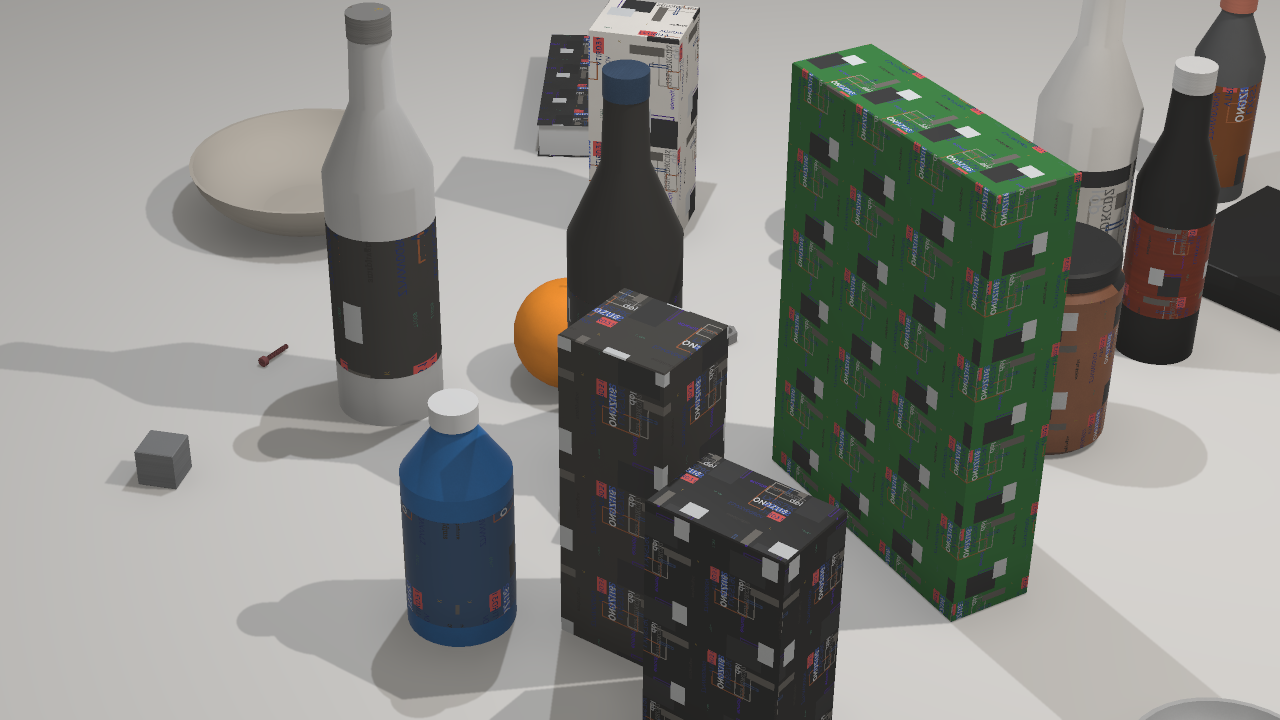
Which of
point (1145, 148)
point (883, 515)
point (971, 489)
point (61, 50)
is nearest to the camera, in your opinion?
point (971, 489)

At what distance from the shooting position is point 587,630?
4.356 ft

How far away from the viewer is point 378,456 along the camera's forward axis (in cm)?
150.2

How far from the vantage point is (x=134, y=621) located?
52.99 inches

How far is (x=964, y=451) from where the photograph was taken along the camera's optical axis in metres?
1.29

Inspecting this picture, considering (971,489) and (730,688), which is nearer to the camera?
(730,688)

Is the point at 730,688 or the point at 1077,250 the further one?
the point at 1077,250

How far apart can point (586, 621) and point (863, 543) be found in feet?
0.69

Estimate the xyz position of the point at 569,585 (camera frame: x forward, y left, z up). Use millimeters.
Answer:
(1319, 43, -138)

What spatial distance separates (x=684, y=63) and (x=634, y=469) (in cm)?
54.1

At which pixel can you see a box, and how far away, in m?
(920,322), 1.292 m

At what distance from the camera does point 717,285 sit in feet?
5.60

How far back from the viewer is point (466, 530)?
1.28 metres

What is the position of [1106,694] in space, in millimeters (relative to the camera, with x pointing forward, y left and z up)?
(1296, -281, -201)

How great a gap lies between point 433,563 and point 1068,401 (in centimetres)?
46.8

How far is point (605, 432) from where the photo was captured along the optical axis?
124.0cm

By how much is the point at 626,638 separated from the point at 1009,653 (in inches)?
9.34

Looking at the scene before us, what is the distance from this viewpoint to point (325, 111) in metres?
1.86
